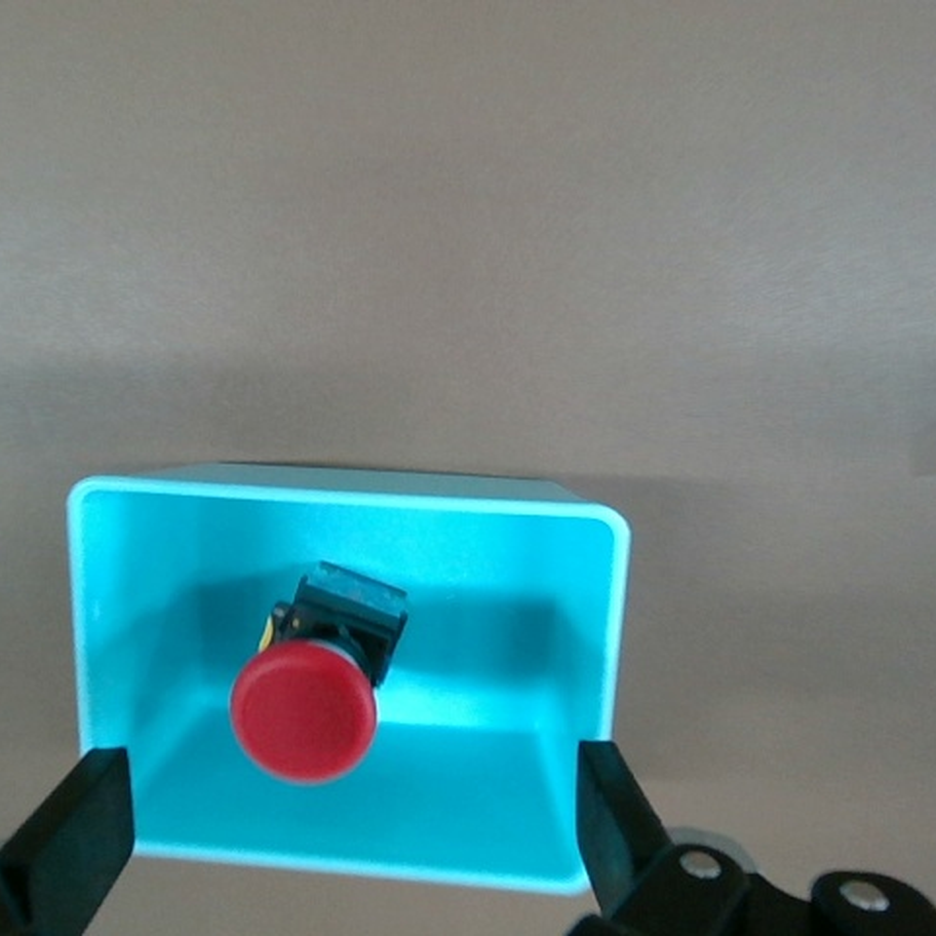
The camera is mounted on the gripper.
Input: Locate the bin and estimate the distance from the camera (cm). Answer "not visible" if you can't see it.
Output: (351, 498), 20.2 cm
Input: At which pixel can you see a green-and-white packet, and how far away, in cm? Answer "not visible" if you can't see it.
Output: not visible
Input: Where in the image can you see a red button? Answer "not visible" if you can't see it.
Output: (303, 712)
